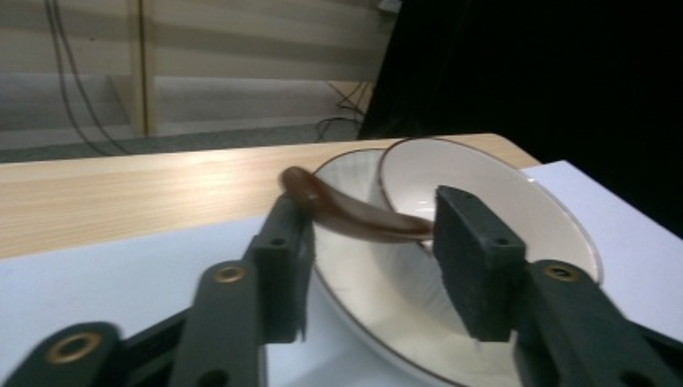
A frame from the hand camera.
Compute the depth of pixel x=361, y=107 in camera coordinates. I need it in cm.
208.3 cm
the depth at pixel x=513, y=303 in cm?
7.5 cm
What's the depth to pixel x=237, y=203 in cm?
25.5 cm
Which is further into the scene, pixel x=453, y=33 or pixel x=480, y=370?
Pixel x=453, y=33
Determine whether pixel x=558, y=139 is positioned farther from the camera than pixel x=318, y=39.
No
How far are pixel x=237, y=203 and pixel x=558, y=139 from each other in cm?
103.9 cm
